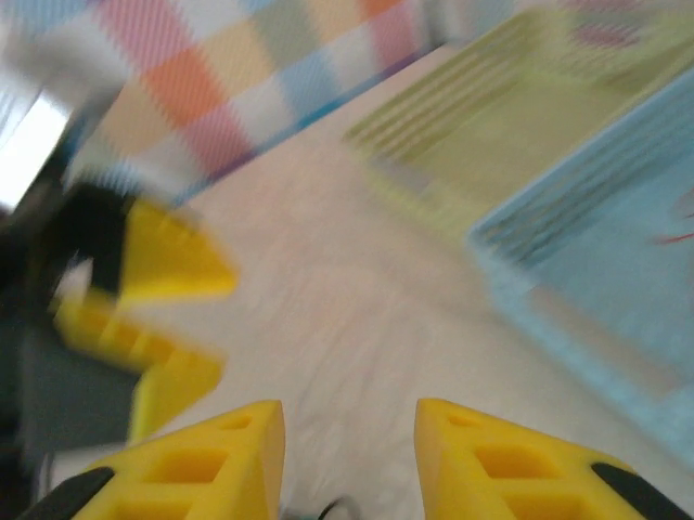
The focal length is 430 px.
The distance between the lens and the surface at [654, 222] is 337 mm.
Along the camera's viewing axis, the surface at [207, 405] is 367 mm out.
The image puts the surface at [283, 341] at a depth of 387 mm.
Along the optical axis, the surface at [248, 116] lies beyond the surface at [461, 306] by 327 mm.
Ranking the surface at [95, 372] and the surface at [542, 133] by depth, the farther comes out as the surface at [542, 133].
A string stretched from the surface at [654, 222] to the surface at [283, 341] would measure 324 mm.
